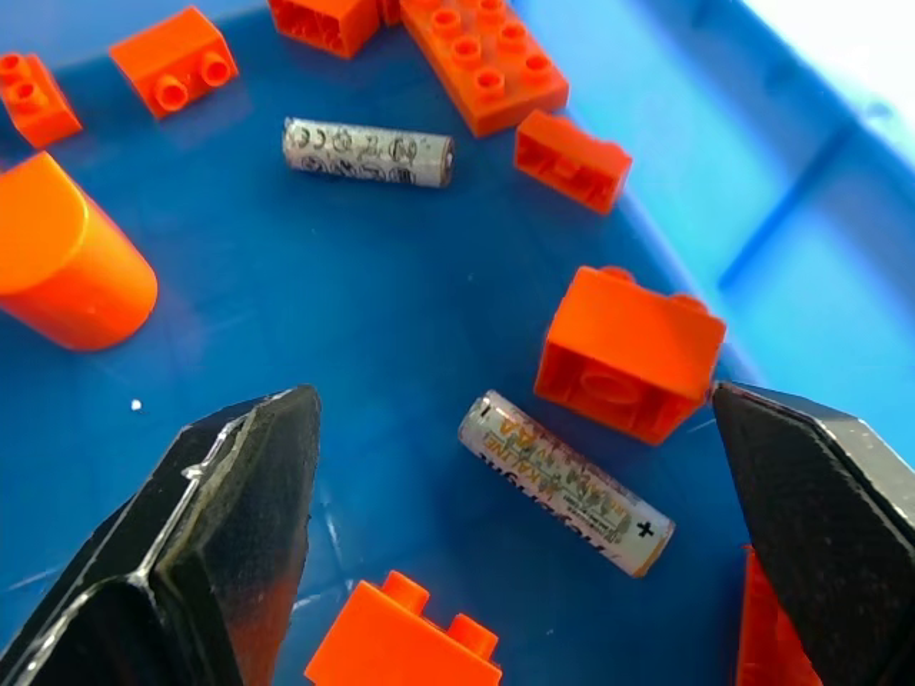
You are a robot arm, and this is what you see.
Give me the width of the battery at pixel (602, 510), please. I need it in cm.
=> 1.3 cm
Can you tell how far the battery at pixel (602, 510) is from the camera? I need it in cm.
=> 11.0 cm
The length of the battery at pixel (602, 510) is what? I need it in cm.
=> 4.6 cm
